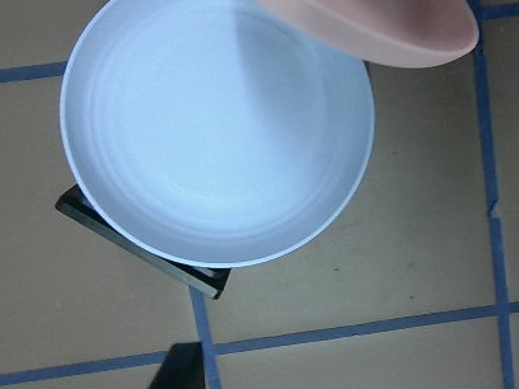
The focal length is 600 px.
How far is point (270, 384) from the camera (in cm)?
50.7
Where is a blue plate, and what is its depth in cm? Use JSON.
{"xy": [210, 117], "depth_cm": 43.2}
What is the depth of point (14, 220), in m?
0.465
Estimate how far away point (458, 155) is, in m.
0.472
